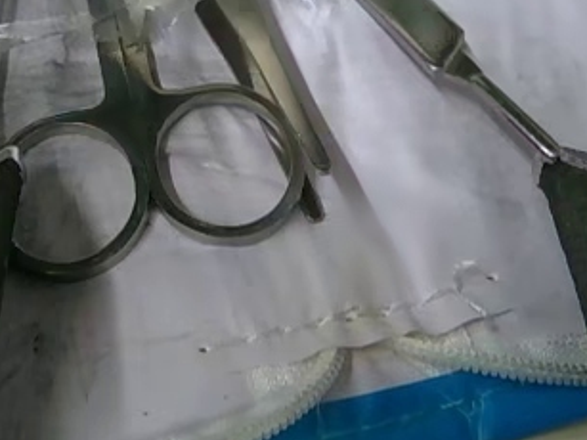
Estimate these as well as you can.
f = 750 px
The point at x=373, y=412 sits 3.3 inches from the camera.
The camera sees the point at x=238, y=291 at a depth of 3.5 inches.
The depth of the point at x=144, y=289 is 3.4 inches.
Measured from the camera, the point at x=452, y=289 is 3.6 inches away.
The point at x=184, y=400 has a depth from the camera of 3.2 inches.
